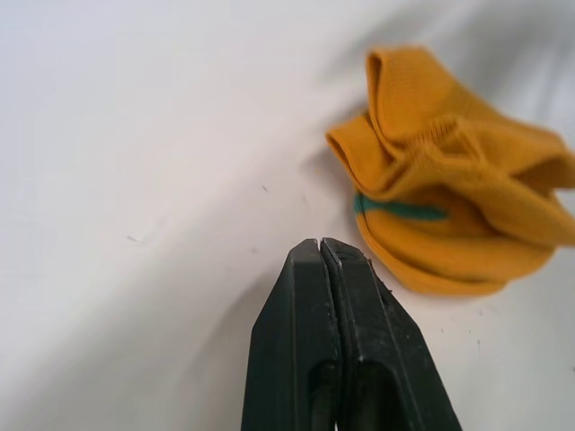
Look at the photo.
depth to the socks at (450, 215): 13.4 centimeters
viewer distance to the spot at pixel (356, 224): 15.2 centimeters
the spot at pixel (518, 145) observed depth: 11.4 centimeters
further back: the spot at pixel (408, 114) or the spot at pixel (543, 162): the spot at pixel (408, 114)
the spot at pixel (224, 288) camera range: 12.5 centimeters
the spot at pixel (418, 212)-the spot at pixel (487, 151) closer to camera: the spot at pixel (487, 151)
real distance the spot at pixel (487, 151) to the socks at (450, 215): 2.9 centimeters
